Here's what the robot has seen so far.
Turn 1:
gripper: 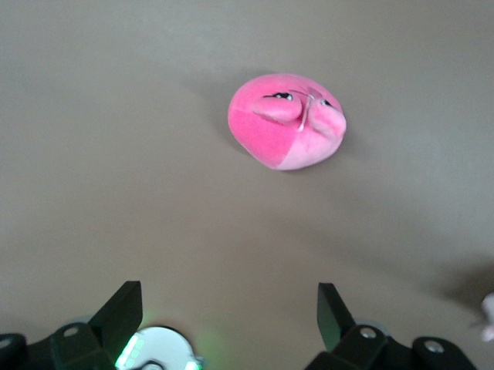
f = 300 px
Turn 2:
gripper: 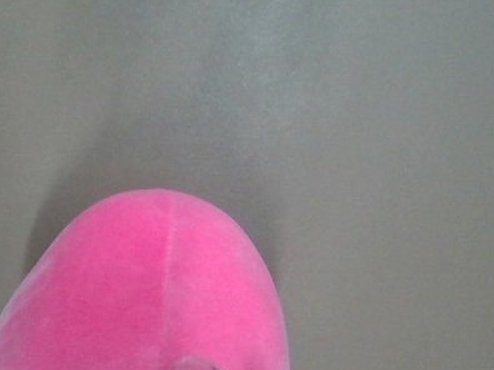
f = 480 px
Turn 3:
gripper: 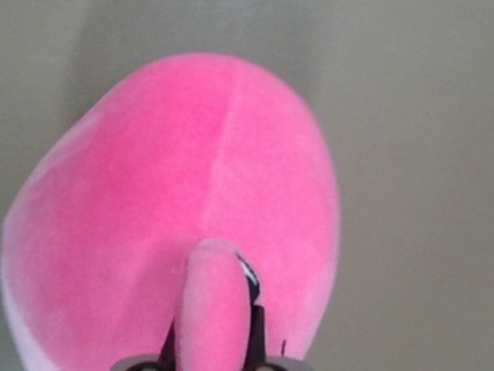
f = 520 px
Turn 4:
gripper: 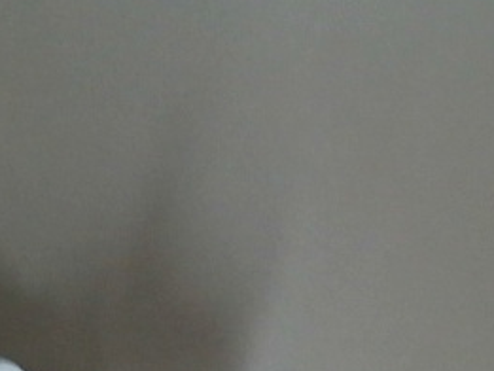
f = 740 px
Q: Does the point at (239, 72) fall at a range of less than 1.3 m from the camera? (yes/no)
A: yes
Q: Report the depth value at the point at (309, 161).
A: In this image, the depth of the point at (309, 161) is roughly 0.533 m.
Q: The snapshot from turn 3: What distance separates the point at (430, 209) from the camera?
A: The camera's distance to the point at (430, 209) comes out to 0.401 m.
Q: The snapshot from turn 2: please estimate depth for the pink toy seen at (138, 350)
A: Along the camera's viewing axis, the pink toy seen at (138, 350) is 0.170 m out.
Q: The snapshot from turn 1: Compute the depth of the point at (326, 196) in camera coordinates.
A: In camera coordinates, the point at (326, 196) has a depth of 0.588 m.
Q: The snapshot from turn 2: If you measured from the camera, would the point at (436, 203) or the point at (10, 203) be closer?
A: Weighing the point at (436, 203) against the point at (10, 203) for camera distance, the nearer is the point at (10, 203).
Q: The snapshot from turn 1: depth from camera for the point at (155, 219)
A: The image puts the point at (155, 219) at a depth of 0.631 m.
